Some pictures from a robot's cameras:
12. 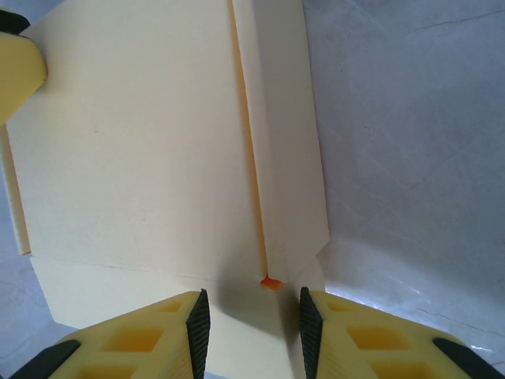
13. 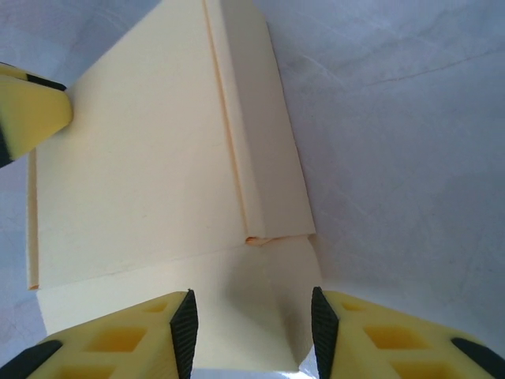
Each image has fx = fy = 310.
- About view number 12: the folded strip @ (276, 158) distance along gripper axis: 14 mm
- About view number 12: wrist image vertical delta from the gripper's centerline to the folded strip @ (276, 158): 42 mm up
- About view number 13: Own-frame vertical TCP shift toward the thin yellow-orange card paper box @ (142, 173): up
